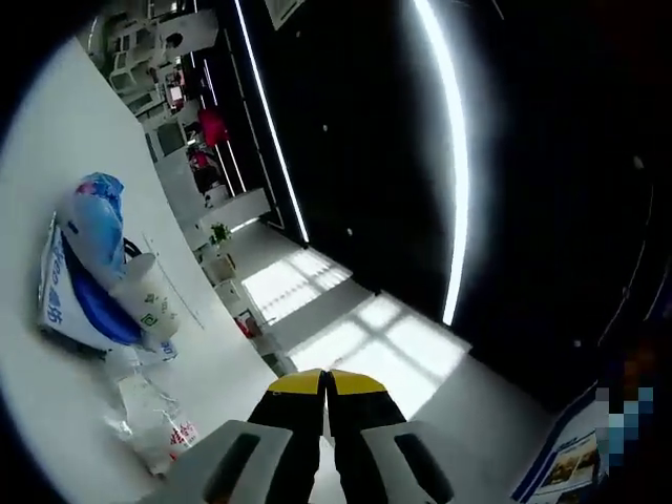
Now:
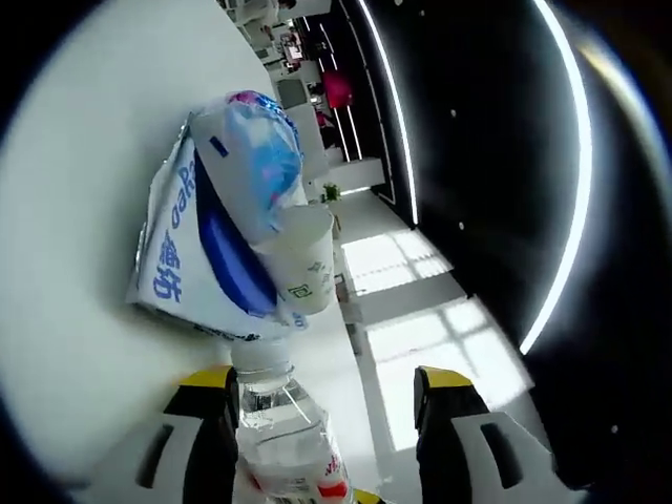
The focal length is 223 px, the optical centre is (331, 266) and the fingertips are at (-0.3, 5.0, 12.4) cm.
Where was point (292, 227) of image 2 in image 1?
[129, 272]
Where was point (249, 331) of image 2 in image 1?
[110, 348]
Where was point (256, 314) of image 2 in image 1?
[121, 342]
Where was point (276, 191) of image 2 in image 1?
[111, 250]
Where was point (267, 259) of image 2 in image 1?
[120, 300]
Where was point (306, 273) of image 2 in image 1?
[145, 305]
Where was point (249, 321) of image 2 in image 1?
[116, 346]
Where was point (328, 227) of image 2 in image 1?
[150, 266]
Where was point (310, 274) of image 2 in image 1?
[148, 305]
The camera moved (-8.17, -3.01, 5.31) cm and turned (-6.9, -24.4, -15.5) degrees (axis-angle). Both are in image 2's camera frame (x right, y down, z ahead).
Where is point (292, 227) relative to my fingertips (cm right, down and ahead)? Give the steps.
Match in image 1: (129, 272)
Lens distortion: too large to triangulate
Depth ≈ 16.9 cm
Right of the camera = (x - centre x) * depth / focal length = (292 - 331) * 16.9 / 223 = -3.0 cm
Down from the camera = (y - centre y) * depth / focal length = (227 - 266) * 16.9 / 223 = -3.0 cm
From the fingertips = (right, down, depth) - fingertips = (-3.0, -3.0, 16.9) - (-0.3, 5.0, 12.4) = (-2.7, -8.0, 4.5) cm
Is that point where the fingertips would close? no
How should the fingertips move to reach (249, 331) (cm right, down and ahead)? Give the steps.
Match in image 1: (110, 348)
Lens distortion: too large to triangulate
Depth ≈ 13.0 cm
Right of the camera ≈ -5.2 cm
Down from the camera ≈ 4.1 cm
From the fingertips = (right, down, depth) - fingertips = (-5.2, 4.1, 13.0) - (-0.3, 5.0, 12.4) = (-4.9, -0.9, 0.6) cm
Is that point where the fingertips would close? maybe
